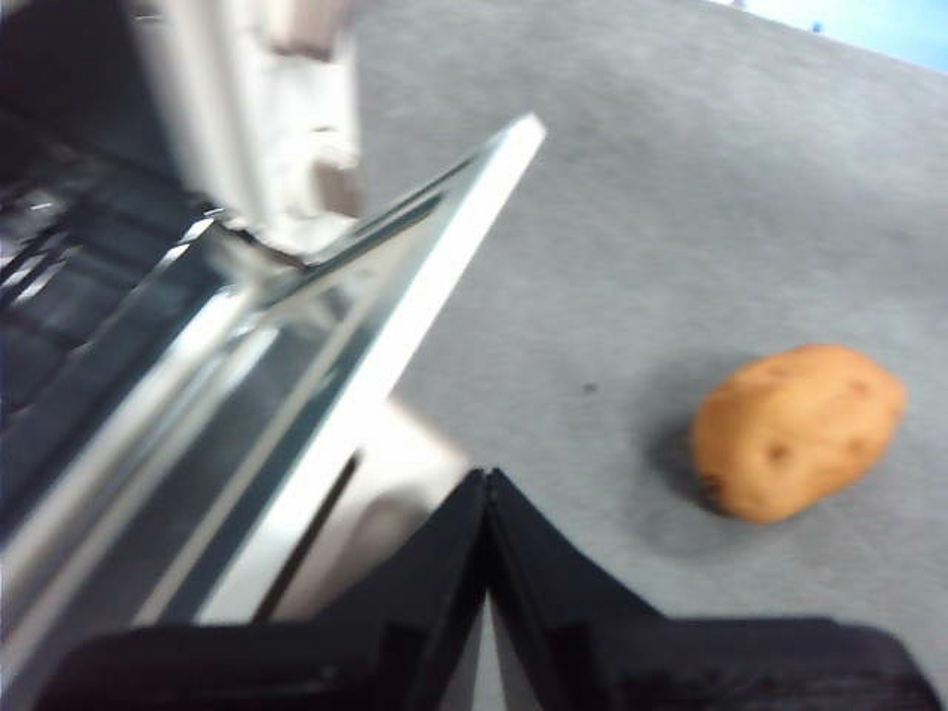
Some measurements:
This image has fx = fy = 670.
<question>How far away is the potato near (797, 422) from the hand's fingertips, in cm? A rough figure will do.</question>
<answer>18 centimetres</answer>
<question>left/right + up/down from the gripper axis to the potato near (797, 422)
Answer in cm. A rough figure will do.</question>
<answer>right by 12 centimetres and down by 4 centimetres</answer>
